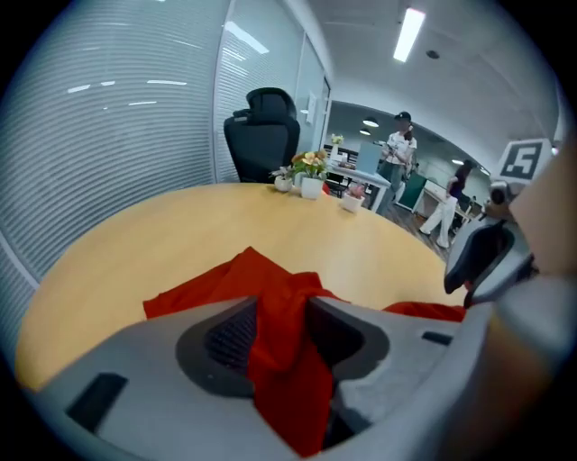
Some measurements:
[INFO] the point at <326, 230>-the point at <259, 265> closer to camera: the point at <259, 265>
[INFO] pixel of the black swivel chair: <262, 125>
[INFO] deeper of the point at <407, 190> and the point at <256, 105>: the point at <407, 190>
